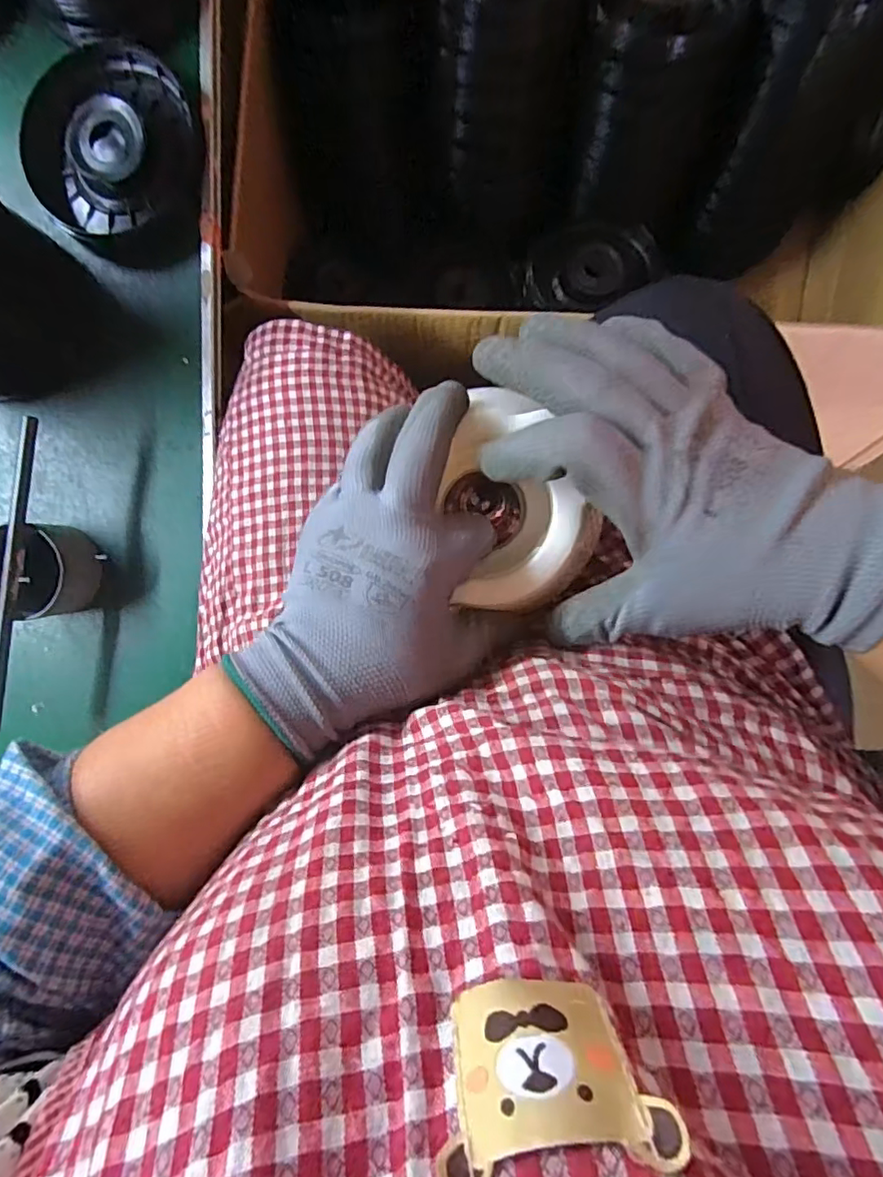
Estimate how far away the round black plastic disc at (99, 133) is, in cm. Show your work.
Edges: (102, 43), (102, 248)
Physical size ≈ 15.9 cm
Apparent size = 248 - 43 = 205 px
Focal length ≈ 570 px
Depth = focal length · physical size / apparent size = 570 · 15.9 / 205 = 44.2 cm
